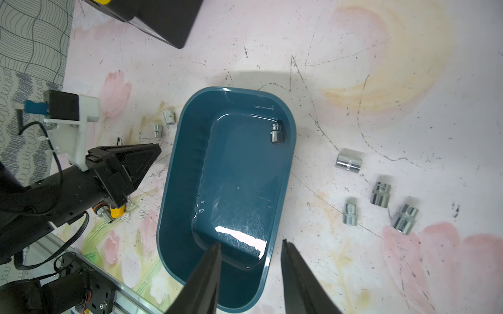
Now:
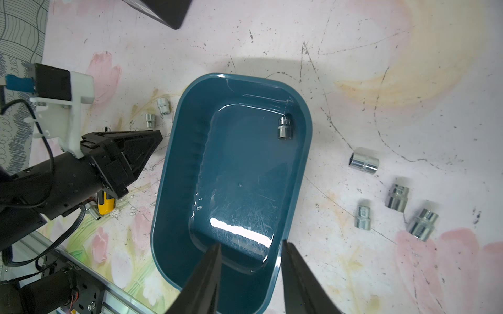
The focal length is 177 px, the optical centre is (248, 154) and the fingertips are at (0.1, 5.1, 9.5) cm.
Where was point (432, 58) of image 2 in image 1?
[407, 65]
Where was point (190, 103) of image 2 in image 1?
[191, 114]
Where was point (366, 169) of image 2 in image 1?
[350, 168]
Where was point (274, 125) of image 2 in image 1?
[267, 131]
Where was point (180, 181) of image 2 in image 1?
[183, 185]
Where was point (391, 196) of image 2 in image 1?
[375, 193]
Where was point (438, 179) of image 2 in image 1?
[418, 176]
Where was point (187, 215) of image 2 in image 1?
[190, 216]
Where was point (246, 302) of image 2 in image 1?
[243, 295]
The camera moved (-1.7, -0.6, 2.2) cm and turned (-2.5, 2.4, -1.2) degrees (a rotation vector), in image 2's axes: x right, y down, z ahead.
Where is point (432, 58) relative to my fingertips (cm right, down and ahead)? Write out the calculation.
Match in image 1: (407, 65)
Lens distortion: small
Corrected for the turn = (407, 65) rotated by (2.5, -2.4, 1.2) degrees = (399, 62)
Parallax in x = 399 - 432 = -33 px
Pixels from centre = 399 - 248 = 151 px
Depth = (focal length * move right - pixels from centre * move ahead) / parallax = (177 * (-1.7) - 151 * 2.2) / (-33) = (-300.9 - 332.2) / (-33) = -633.1 / (-33) = 19.2 cm
Right of the camera: about 20.1 cm
Down from the camera: about -9.8 cm
Offset = (right, down, depth) - fingertips = (20.1, -9.8, 19.2) - (0.1, 5.1, 9.5) = (20.0, -14.9, 9.7) cm
Between the fingers? no
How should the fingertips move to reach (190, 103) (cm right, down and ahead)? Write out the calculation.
Match in image 1: (191, 114)
Lens distortion: small
Corrected for the turn = (191, 114) rotated by (2.5, -2.4, 1.2) degrees = (183, 104)
Parallax in x = 183 - 190 = -7 px, too small to triangulate
Estimated depth: about 23.1 cm
Right of the camera: about -7.6 cm
Down from the camera: about -6.2 cm
Offset = (right, down, depth) - fingertips = (-7.6, -6.2, 23.1) - (0.1, 5.1, 9.5) = (-7.7, -11.3, 13.6) cm
Between the fingers? no
